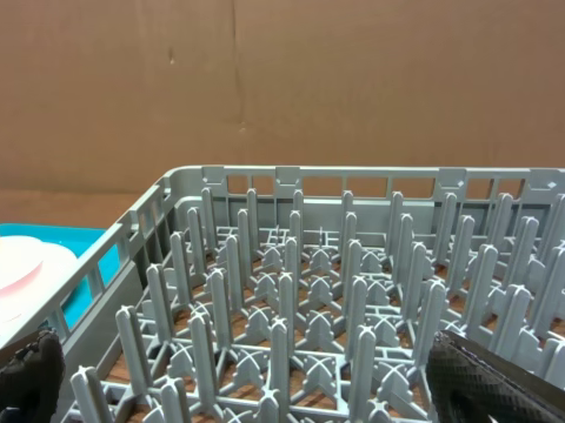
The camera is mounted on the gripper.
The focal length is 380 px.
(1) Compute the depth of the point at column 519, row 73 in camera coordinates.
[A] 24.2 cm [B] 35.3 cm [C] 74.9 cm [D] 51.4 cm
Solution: D
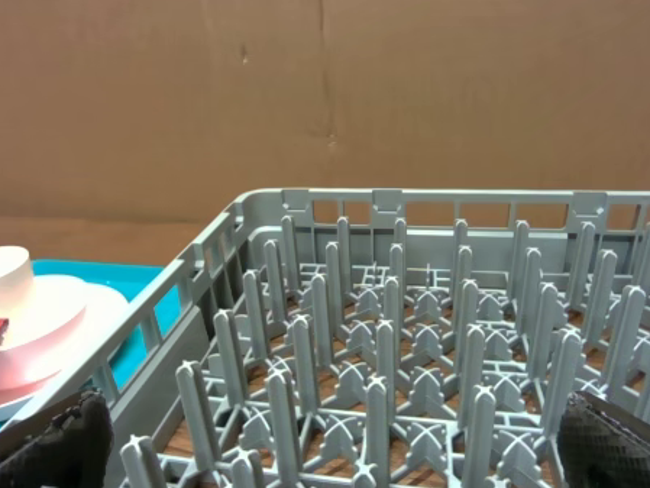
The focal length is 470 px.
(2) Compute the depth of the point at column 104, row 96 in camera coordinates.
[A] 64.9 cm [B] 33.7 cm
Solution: A
